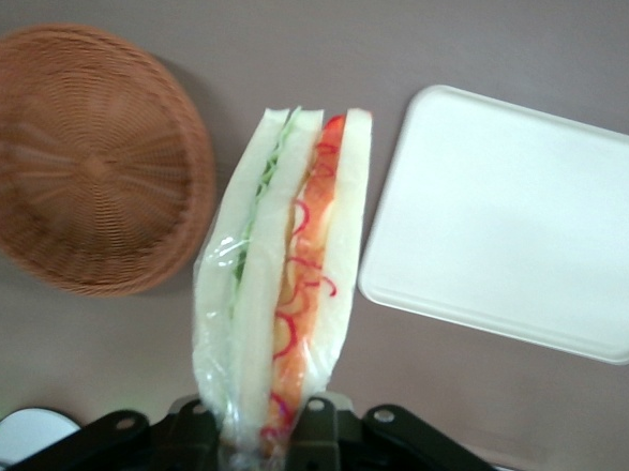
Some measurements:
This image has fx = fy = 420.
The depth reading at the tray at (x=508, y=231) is 49.6 cm.
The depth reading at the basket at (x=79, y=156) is 48.8 cm.
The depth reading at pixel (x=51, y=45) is 42.6 cm.
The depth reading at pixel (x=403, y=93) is 46.1 cm.
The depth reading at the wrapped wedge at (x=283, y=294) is 13.1 cm.
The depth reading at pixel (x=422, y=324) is 53.9 cm.
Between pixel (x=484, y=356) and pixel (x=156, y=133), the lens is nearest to pixel (x=156, y=133).
